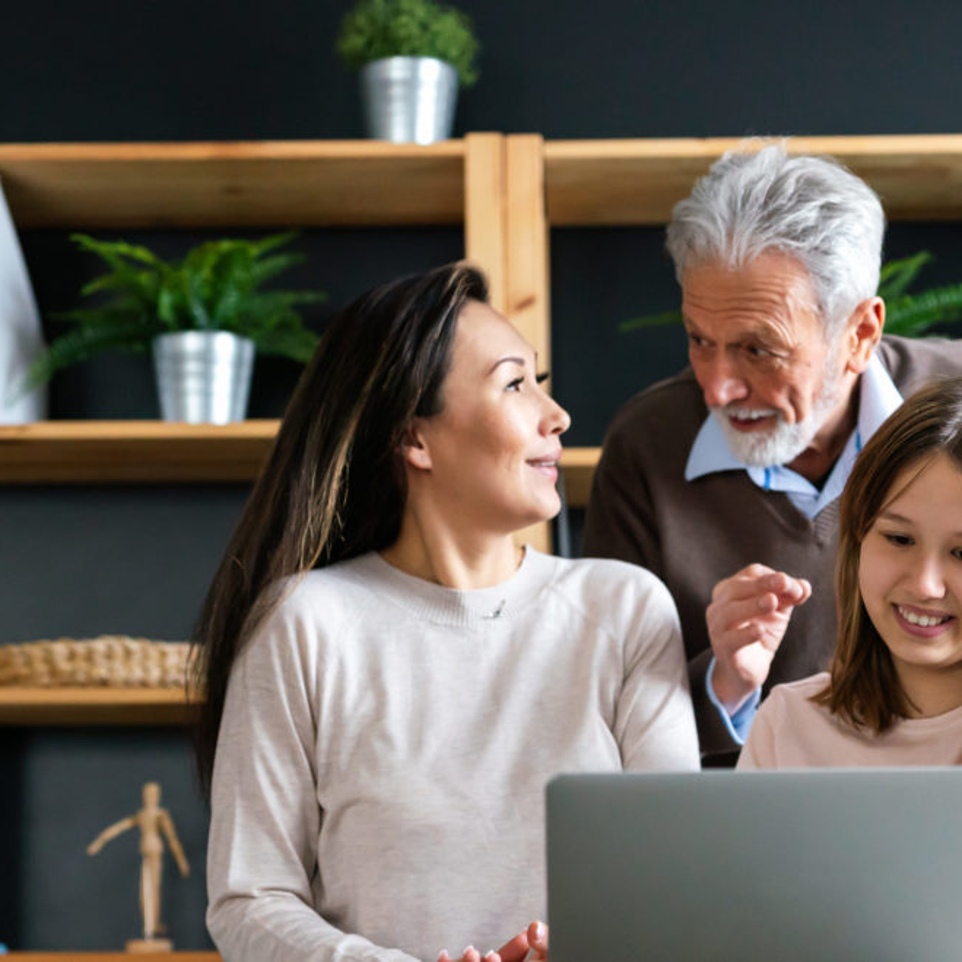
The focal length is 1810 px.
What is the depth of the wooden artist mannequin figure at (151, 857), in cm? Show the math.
Opposite edges: (155, 782), (130, 953)
Physical size: about 27.2 cm
Size in pixels = sqrt((155 - 130)^2 + (953 - 782)^2) = 173 px
Depth = focal length * physical size / size in pixels = 1810 * 27.2 / 173 = 284.6 cm
